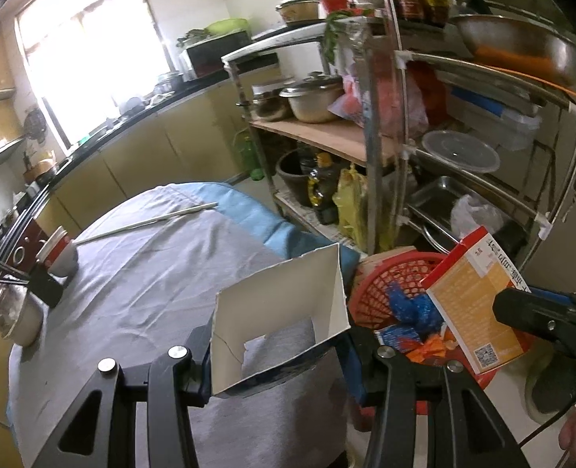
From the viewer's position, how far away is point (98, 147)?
1.085 m

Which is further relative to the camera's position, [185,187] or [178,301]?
[185,187]

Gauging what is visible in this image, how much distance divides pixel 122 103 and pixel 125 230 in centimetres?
120.6

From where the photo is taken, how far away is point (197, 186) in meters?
0.560

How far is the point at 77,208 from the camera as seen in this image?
1.150 m

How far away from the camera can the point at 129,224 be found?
52.7 centimetres

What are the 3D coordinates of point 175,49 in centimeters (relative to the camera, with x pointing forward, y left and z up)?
(136.5, 85.7, 146.6)

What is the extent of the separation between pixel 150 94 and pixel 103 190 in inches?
32.54

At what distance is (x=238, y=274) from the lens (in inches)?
12.94

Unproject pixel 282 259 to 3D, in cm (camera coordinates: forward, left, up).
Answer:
(31.6, 0.7, -3.3)

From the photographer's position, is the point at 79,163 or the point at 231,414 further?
the point at 79,163

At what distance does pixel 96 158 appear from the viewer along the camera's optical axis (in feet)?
3.631

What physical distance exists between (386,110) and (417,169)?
1.387ft

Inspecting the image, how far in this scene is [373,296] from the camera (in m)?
0.359

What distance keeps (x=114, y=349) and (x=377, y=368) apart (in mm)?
390

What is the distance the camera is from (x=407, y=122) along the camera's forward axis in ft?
1.281

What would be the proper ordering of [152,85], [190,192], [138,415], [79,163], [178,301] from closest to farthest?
[138,415], [178,301], [190,192], [79,163], [152,85]

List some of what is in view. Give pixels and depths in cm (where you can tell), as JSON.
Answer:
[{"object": "long stick", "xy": [148, 221], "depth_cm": 50.2}, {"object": "basket", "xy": [379, 284], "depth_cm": 35.6}, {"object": "pot", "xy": [16, 316]}, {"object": "grey cloth", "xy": [140, 288], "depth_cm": 35.9}, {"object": "metal rack", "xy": [379, 129], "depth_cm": 42.7}]
